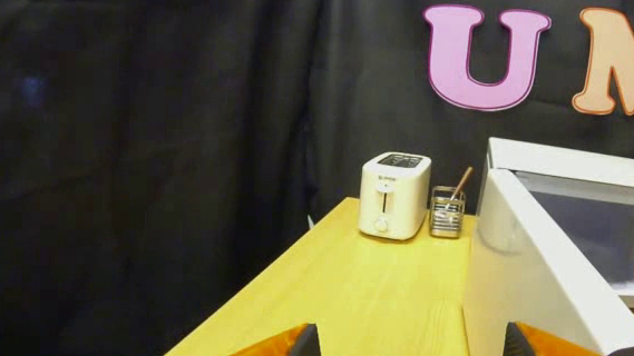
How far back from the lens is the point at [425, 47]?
80.1 centimetres

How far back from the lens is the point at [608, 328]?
10.7 centimetres

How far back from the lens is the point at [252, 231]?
83.8 centimetres

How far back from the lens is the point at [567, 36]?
62.1 centimetres

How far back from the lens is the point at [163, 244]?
62.7 centimetres

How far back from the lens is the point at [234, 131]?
72.6 centimetres

